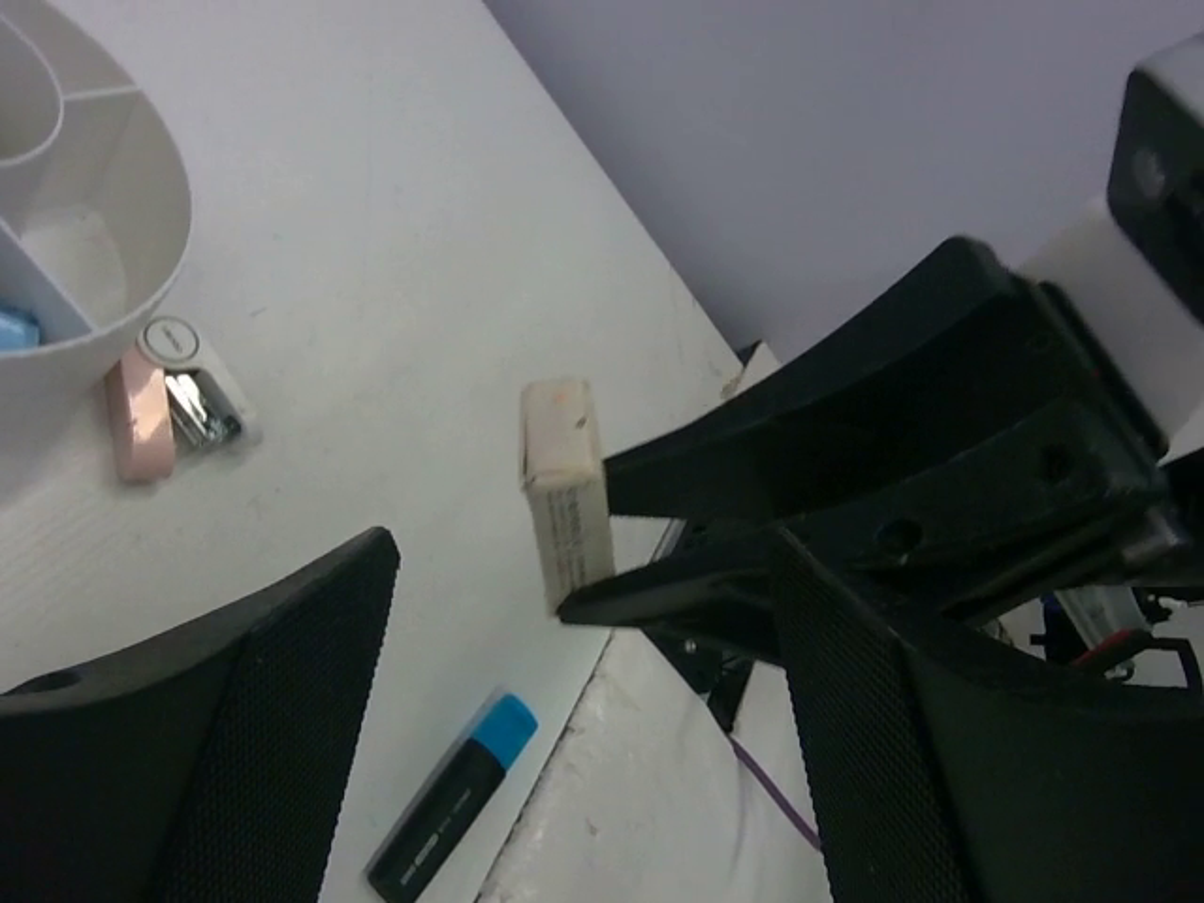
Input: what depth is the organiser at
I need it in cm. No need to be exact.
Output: 28
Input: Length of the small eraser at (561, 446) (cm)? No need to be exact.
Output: 5
